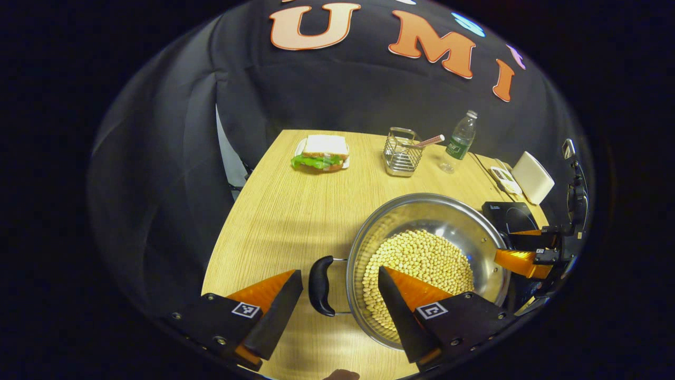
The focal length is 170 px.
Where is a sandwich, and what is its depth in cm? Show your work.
Pixel: (324, 154)
Edge pixels: (301, 151), (348, 154)
Apparent span = √((348 − 301)² + (154 − 151)²) = 47 px
True span ≈ 10.7 cm
Distance = focal length × true span / apparent span = 170 × 10.7 / 47 = 38.7 cm
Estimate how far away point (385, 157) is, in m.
0.411
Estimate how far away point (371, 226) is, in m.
0.200
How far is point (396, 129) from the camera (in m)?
0.401
